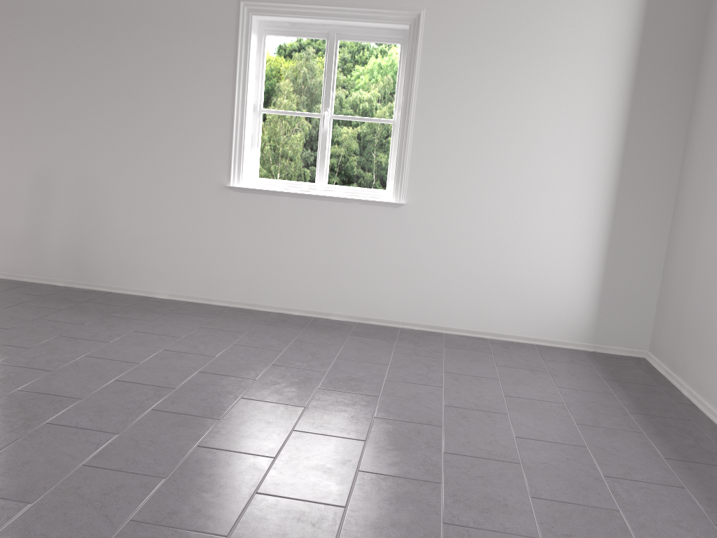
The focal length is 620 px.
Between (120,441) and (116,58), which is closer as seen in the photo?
(120,441)

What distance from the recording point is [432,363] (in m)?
3.55

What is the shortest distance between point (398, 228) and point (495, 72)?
1.17m

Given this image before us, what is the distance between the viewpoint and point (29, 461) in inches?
82.3

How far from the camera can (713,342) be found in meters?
3.18

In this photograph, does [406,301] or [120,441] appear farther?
[406,301]

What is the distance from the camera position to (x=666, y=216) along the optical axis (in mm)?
3958

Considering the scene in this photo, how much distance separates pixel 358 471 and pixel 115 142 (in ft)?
10.5

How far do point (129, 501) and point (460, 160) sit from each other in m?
2.94

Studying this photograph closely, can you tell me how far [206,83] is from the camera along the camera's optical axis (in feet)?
13.9

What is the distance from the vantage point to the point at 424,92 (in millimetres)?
4047

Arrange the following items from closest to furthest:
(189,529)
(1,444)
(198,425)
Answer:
(189,529), (1,444), (198,425)

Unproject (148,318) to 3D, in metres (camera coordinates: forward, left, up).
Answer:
(3.96, 1.34, -0.31)

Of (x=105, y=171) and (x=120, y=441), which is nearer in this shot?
(x=120, y=441)

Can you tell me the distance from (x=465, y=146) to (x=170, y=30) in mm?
2149

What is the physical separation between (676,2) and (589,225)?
1.43 metres

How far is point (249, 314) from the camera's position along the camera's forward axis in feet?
14.0

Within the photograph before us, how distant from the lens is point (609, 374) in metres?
3.67

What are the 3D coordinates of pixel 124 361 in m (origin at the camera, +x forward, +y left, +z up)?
(3.13, 1.18, -0.47)

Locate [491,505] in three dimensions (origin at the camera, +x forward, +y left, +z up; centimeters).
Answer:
(208, -44, -79)

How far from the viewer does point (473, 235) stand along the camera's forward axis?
13.6 feet

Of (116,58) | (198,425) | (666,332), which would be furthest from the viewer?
(116,58)

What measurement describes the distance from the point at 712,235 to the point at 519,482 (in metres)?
1.96
